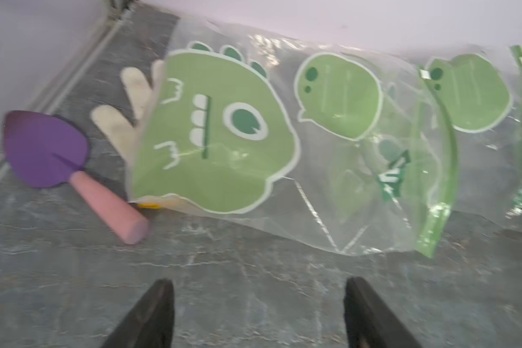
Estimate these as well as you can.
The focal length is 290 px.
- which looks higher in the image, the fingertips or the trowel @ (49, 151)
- The trowel @ (49, 151).
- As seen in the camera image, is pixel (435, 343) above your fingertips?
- No.
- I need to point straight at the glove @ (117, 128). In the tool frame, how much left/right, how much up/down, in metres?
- Left by 0.167 metres, down by 0.068 metres.
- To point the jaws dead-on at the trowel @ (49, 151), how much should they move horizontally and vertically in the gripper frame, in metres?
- Left by 0.228 metres, down by 0.075 metres.
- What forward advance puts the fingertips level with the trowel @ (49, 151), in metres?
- 0.216 metres.
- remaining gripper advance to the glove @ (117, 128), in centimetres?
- 25.5 centimetres.
